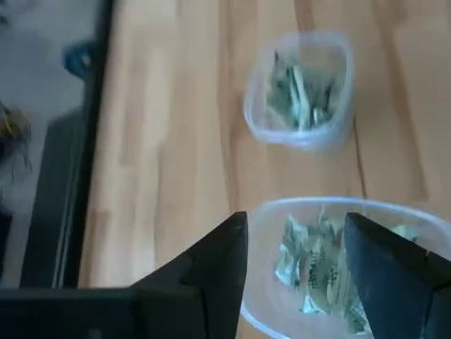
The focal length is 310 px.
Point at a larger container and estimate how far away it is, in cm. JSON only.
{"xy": [272, 301], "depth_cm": 24.7}
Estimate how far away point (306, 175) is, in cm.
27.0
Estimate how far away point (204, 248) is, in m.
0.076
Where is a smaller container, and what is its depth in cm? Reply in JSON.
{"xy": [321, 50], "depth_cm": 29.7}
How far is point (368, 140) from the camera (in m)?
0.252
